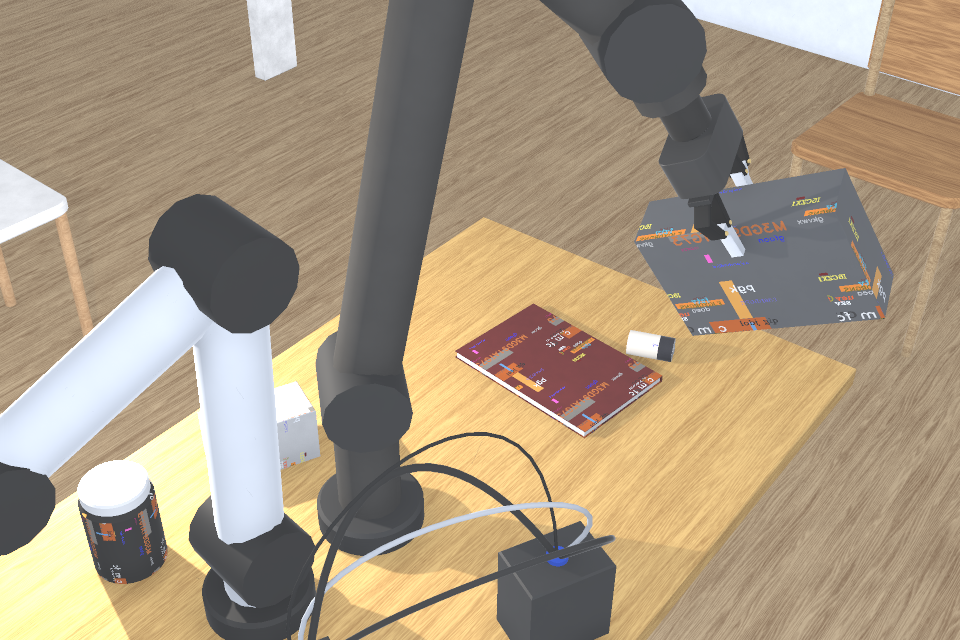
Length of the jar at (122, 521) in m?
~0.13 m.
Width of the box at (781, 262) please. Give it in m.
~0.22 m.
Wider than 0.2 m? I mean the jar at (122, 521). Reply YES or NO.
NO.
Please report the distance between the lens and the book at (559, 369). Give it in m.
~1.53 m.
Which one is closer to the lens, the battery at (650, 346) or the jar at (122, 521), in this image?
The jar.
